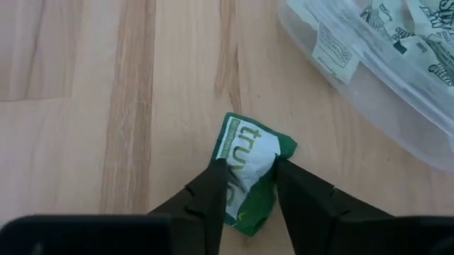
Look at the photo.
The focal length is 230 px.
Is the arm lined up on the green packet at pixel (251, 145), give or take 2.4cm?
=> yes
